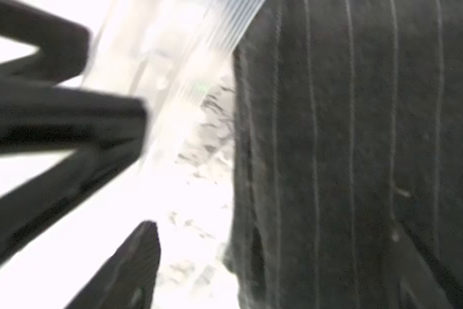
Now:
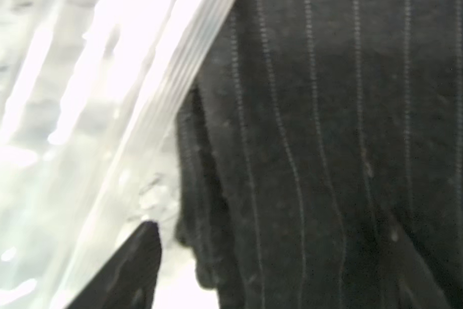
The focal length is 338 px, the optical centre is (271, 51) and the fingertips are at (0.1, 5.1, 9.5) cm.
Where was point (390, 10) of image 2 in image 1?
[426, 77]
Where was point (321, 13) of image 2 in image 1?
[364, 75]
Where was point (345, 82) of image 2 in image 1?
[381, 137]
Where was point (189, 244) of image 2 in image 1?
[235, 269]
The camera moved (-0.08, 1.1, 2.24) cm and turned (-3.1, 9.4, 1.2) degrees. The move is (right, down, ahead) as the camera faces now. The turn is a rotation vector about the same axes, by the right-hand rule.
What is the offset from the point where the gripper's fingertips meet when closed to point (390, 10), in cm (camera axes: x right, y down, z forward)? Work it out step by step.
Same point in image 1: (426, 77)
Lens distortion: small, but non-square pixels can throw off triangulation
Depth by eye ~ 9.7 cm
Right of the camera = (x - centre x) * depth / focal length = (390 - 271) * 9.7 / 338 = 3.4 cm
Down from the camera = (y - centre y) * depth / focal length = (10 - 51) * 9.7 / 338 = -1.2 cm
From the fingertips = (right, down, depth) - fingertips = (3.4, -1.2, 9.7) - (0.1, 5.1, 9.5) = (3.3, -6.3, 0.2) cm
Between the fingers? no
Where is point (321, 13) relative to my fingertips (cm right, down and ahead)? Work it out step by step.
Same point in image 1: (364, 75)
Lens distortion: small, but non-square pixels can throw off triangulation
Depth by eye ~ 10.2 cm
Right of the camera = (x - centre x) * depth / focal length = (321 - 271) * 10.2 / 338 = 1.5 cm
Down from the camera = (y - centre y) * depth / focal length = (13 - 51) * 10.2 / 338 = -1.1 cm
From the fingertips = (right, down, depth) - fingertips = (1.5, -1.1, 10.2) - (0.1, 5.1, 9.5) = (1.4, -6.2, 0.7) cm
Between the fingers? no
